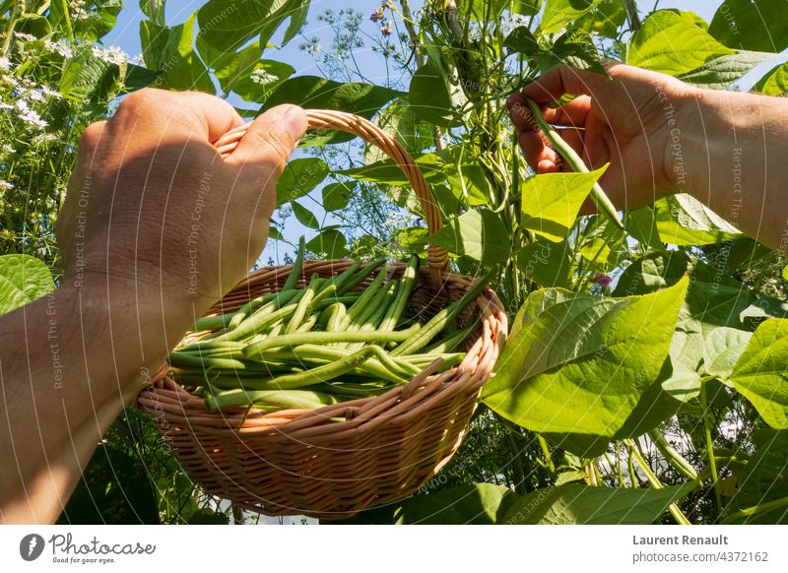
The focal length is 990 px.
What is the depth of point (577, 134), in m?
0.819
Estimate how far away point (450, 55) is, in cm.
73.8
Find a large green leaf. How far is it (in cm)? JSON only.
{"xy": [583, 361], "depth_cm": 61.5}
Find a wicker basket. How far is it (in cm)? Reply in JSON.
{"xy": [336, 432], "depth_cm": 59.5}
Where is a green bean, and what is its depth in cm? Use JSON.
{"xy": [326, 339], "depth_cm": 68.1}
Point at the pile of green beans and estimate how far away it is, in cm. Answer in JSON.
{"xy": [320, 343], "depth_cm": 68.3}
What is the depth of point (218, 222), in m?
0.565
